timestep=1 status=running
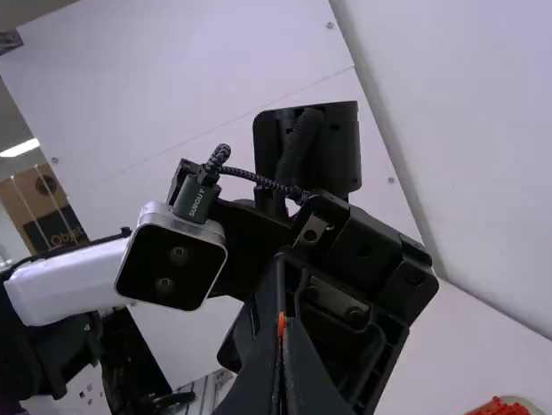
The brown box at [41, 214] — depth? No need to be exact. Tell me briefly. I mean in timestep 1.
269 centimeters, roughly.
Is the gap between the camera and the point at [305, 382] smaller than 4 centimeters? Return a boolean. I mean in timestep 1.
False
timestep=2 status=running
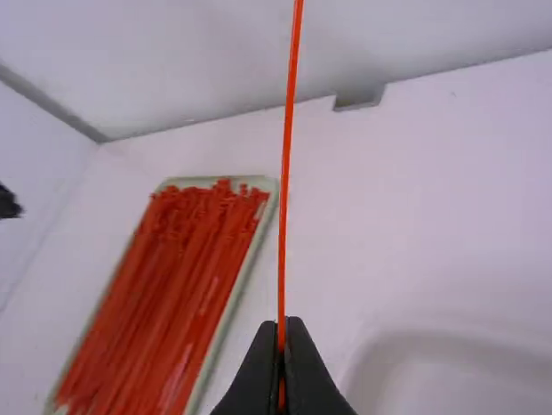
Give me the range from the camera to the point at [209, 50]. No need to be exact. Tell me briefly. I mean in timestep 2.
Around 49 centimeters.
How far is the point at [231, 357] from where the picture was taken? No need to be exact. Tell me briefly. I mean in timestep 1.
It's 17 centimeters away.
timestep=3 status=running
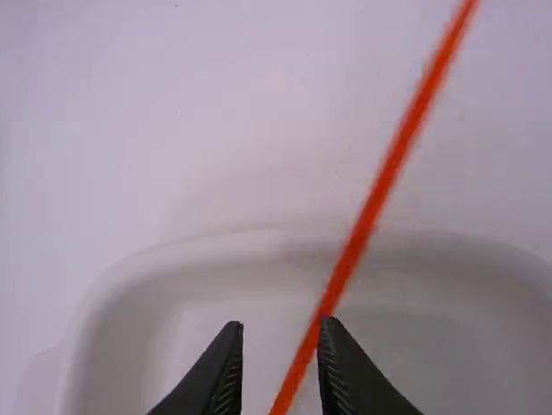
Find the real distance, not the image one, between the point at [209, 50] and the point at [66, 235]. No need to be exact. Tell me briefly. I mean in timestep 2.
Looks like 51 centimeters.
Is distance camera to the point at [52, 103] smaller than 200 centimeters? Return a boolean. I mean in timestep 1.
True
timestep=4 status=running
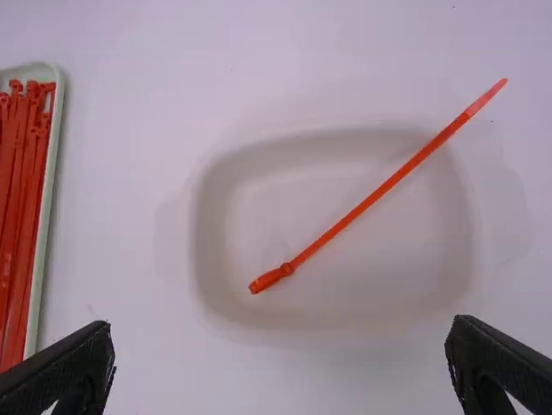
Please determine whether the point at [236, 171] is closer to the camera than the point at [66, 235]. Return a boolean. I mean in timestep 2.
True
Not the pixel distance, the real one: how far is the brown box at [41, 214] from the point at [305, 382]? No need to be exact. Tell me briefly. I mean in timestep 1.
About 320 centimeters apart.
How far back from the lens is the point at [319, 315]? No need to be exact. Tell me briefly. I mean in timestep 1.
The point at [319, 315] sits about 14 centimeters away.
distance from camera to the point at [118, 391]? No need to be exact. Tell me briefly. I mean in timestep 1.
The camera is 191 centimeters from the point at [118, 391].
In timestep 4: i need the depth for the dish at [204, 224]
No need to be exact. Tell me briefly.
About 26 centimeters.
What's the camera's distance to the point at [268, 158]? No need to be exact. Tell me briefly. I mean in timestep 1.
23 centimeters or so.
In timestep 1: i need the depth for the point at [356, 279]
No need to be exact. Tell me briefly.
About 16 centimeters from the camera.
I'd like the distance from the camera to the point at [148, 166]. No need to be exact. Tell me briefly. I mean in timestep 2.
67 centimeters, roughly.
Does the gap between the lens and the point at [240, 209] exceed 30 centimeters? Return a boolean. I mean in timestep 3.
False
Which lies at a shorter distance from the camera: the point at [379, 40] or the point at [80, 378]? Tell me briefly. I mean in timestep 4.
The point at [80, 378].
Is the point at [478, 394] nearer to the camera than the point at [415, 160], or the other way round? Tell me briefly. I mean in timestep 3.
It's the point at [478, 394].
